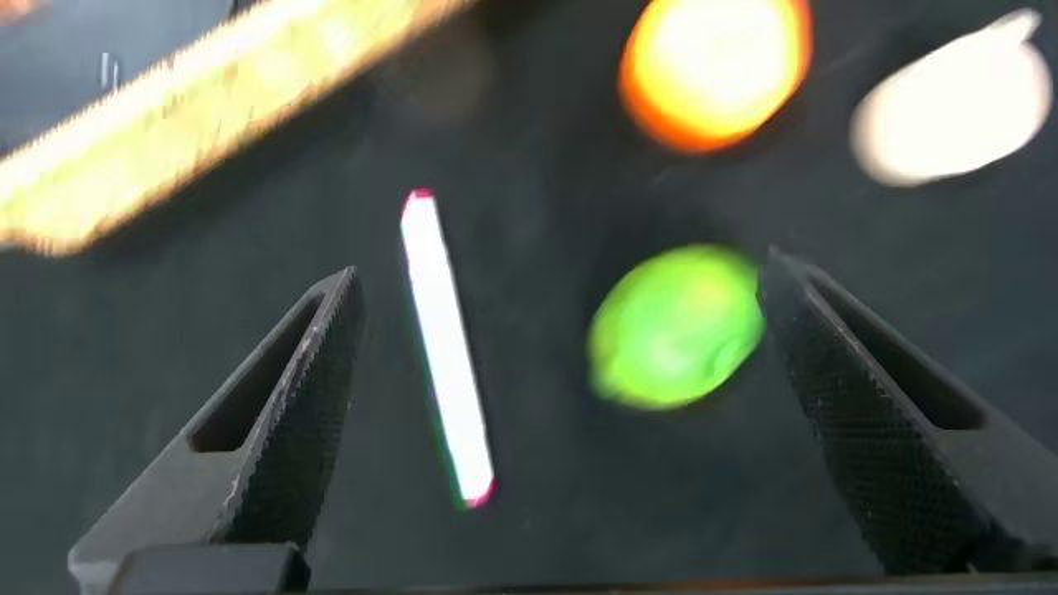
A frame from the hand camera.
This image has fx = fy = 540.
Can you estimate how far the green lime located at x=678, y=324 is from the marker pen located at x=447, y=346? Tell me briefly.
The distance is about 11.5 cm.
